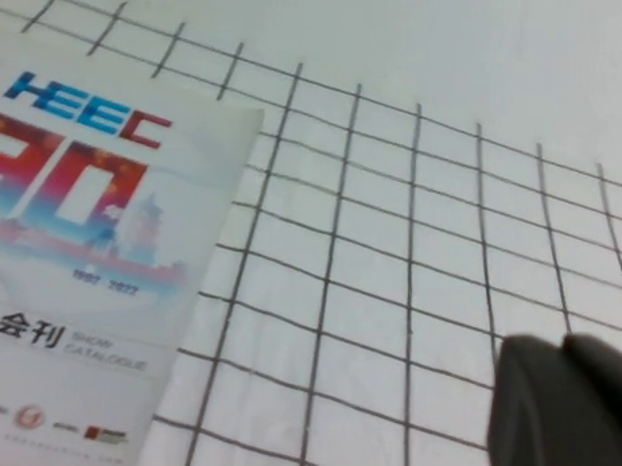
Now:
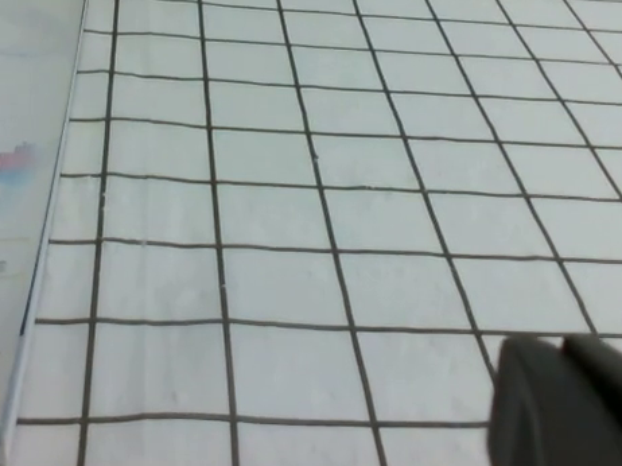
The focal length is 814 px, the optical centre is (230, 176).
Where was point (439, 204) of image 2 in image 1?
hidden
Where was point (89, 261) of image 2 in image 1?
[205, 376]
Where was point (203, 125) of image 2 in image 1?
[322, 277]
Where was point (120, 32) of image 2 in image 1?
[273, 173]
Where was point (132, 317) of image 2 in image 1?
[229, 435]
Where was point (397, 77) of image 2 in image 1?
[500, 275]
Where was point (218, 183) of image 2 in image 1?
[323, 334]
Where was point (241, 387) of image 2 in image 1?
out of view
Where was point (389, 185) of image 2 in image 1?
[468, 376]
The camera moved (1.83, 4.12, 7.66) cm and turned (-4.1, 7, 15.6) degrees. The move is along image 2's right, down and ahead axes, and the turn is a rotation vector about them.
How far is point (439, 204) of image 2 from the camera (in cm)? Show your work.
In image 1: hidden, so can't triangulate
Depth: about 37.3 cm
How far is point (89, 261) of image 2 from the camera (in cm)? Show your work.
In image 1: (205, 376)
Lens distortion: small
With the camera's turn undone = (205, 376) rotated by (4.1, -7, -15.6) degrees = (154, 330)
Disparity in y = 330 - 261 = 69 px
Pixels from centre = 330 - 176 = 154 px
Depth = (focal length * move down - pixels from centre * move ahead) / disparity = (814 * 4.12 - 154 * 7.66) / 69 = (3353.68 - 1179.64) / 69 = 2174.04 / 69 = 31.5 cm
